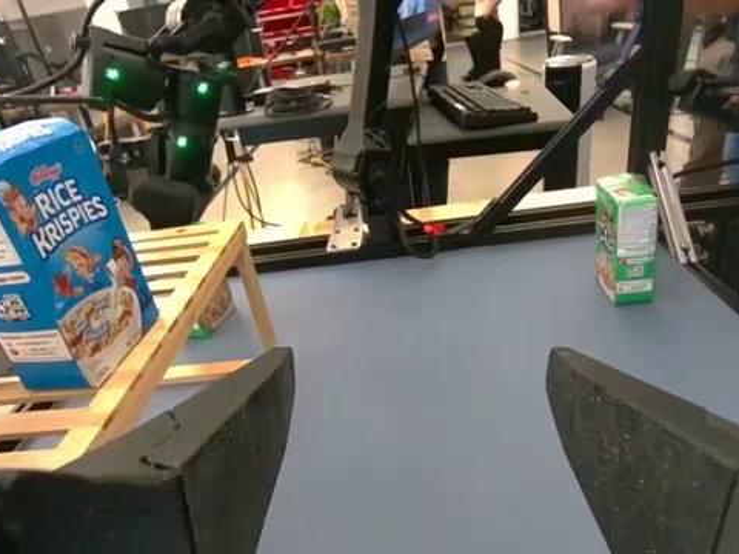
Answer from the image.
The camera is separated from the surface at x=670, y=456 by 6.7 centimeters.
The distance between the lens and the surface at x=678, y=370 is 43.7 centimeters.
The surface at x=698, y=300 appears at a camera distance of 51.9 centimeters.
